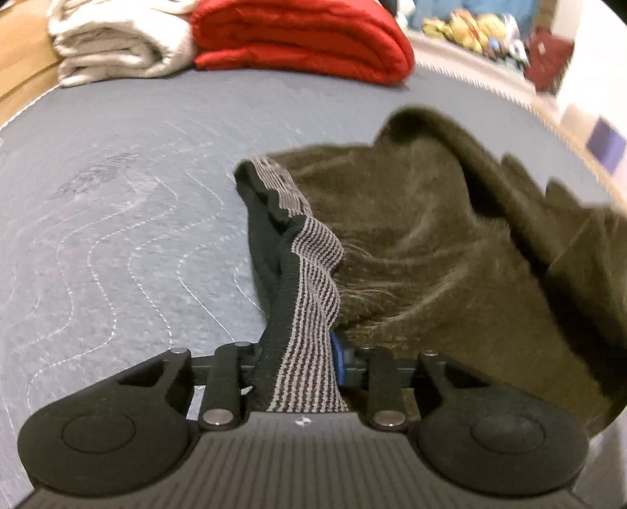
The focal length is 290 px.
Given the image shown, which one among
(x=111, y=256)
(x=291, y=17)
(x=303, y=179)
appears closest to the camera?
(x=111, y=256)

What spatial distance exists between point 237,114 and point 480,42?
52.44 inches

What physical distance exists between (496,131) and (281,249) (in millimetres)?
715

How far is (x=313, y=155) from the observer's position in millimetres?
314

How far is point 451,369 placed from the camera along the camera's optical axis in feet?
0.274

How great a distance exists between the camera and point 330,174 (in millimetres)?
298

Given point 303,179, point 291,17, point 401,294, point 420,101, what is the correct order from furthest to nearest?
point 420,101 → point 291,17 → point 303,179 → point 401,294

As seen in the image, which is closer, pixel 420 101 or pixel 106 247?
pixel 106 247

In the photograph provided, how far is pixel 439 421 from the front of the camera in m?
0.056

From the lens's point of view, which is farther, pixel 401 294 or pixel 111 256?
pixel 111 256

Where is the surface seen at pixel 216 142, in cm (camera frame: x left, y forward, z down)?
(12.5, 37.1, -16.8)

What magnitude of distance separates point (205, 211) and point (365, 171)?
178 millimetres

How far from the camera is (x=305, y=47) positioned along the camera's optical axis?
22.79 inches

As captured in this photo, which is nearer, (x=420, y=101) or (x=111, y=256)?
(x=111, y=256)

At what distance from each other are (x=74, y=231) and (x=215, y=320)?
206 millimetres

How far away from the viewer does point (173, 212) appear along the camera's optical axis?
277 mm

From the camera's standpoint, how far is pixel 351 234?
23.8 cm

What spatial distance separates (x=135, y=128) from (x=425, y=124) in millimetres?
449

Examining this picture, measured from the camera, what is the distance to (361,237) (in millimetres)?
238

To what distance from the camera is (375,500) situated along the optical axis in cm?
3.7

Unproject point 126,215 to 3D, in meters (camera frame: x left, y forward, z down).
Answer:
(0.192, 0.268, -0.050)

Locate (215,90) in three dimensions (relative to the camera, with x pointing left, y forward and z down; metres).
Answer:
(0.189, 0.515, -0.361)

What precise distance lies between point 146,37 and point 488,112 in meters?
0.996
